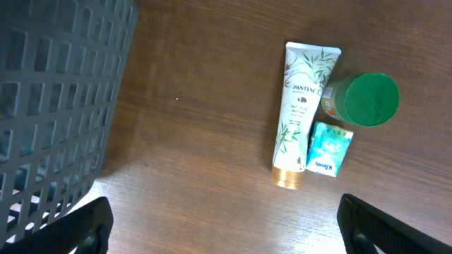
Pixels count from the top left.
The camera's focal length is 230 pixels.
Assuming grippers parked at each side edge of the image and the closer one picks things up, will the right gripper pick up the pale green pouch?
yes
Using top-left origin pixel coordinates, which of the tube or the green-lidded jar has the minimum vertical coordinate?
the tube
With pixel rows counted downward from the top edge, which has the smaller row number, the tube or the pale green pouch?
the tube
